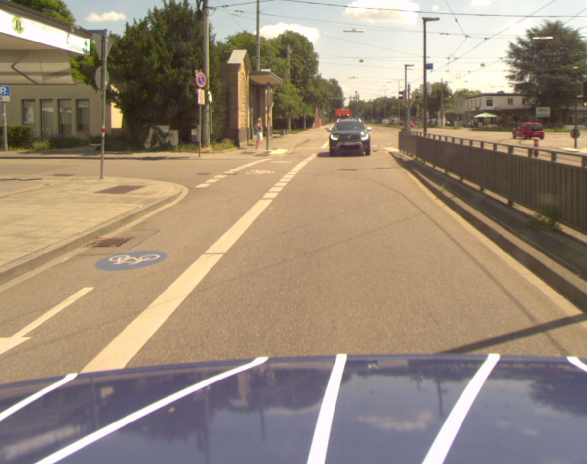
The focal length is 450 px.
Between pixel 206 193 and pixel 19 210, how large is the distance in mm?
3515

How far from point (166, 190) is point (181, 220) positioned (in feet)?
10.1

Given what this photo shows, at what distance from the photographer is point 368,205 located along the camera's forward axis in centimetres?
839

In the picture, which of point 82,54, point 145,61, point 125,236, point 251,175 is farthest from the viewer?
point 145,61

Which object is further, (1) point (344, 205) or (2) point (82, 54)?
(2) point (82, 54)

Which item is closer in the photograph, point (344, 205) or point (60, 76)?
point (344, 205)

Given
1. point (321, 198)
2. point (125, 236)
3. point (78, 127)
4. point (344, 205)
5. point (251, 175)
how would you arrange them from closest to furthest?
1. point (125, 236)
2. point (344, 205)
3. point (321, 198)
4. point (251, 175)
5. point (78, 127)

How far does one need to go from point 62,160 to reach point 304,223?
14.7 metres

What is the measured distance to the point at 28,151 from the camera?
21.1 metres

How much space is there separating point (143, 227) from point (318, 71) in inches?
2288

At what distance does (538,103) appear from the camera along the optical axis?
70158 mm

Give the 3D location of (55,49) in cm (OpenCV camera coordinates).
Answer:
(-513, -396, 976)

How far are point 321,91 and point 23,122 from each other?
140 feet

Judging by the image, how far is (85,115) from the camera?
26.5 metres

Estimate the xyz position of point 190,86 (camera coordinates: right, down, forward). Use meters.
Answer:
(-5.01, -7.14, 21.79)

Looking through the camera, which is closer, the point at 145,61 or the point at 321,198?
the point at 321,198

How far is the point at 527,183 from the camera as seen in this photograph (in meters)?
5.90

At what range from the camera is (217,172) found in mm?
14150

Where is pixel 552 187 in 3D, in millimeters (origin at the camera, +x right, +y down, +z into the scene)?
(3133, -502, 5128)

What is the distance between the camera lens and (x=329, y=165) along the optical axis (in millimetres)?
15989

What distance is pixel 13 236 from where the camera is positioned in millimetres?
6888

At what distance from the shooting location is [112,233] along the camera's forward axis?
7.19 m

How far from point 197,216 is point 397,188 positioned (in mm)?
4406
